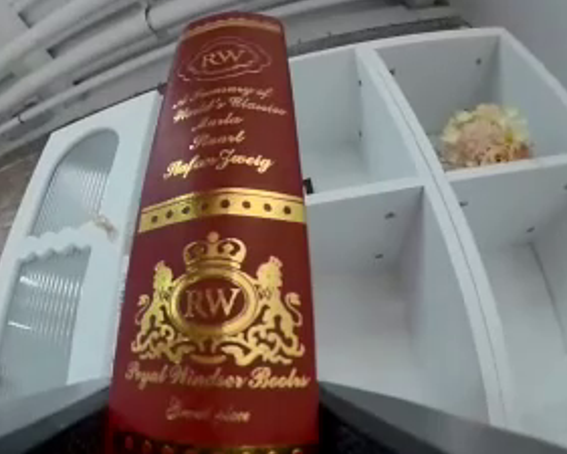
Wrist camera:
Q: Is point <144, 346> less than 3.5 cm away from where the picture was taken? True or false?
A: false
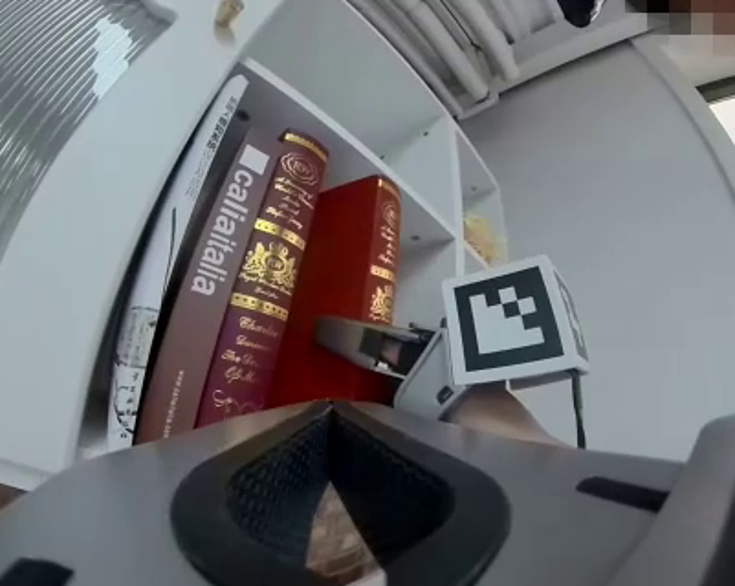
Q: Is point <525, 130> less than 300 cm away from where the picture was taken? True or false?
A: true
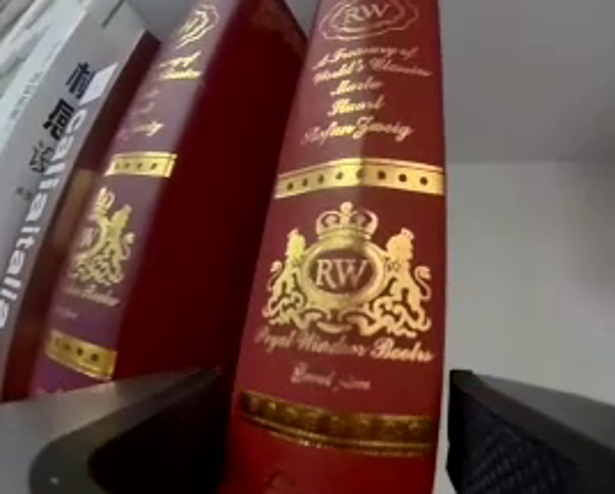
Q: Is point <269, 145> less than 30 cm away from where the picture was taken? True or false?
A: true
